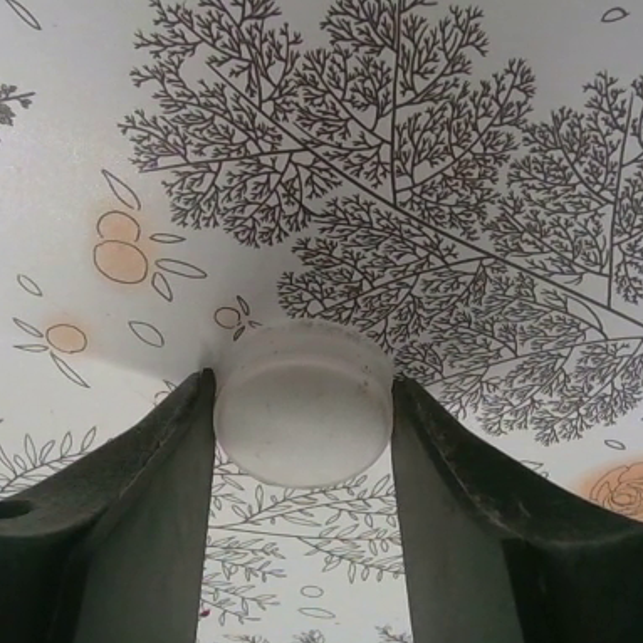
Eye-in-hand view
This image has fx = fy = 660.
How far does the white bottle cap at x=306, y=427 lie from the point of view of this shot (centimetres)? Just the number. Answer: 13.9
